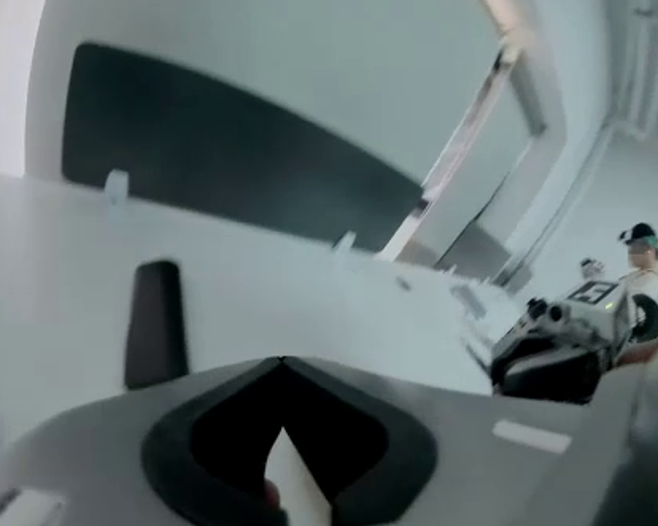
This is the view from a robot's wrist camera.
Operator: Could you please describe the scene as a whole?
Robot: The view is a tilted, wide-angle look at a pale indoor space, with dark gripper-like parts at the bottom and a large dark panel at the upper left. A white and black device with a square marker on it is at the right, and a person stands near it.
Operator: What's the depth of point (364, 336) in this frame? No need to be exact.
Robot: 44 cm
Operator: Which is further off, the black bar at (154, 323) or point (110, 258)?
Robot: point (110, 258)
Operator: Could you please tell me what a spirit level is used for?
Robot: A spirit level is used to check whether a surface is perfectly horizontal or vertical.
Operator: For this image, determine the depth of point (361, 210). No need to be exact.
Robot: 60 cm
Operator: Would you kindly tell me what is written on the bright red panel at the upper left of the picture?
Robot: The panel at the upper left is actually dark, nearly black, rather than bright red, and no writing can be seen on it.
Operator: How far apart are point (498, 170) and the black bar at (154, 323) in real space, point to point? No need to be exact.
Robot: 171 cm
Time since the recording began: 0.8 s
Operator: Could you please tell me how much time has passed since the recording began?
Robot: It has been 0.8 seconds since the recording began.
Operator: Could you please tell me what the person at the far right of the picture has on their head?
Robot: A dark cap
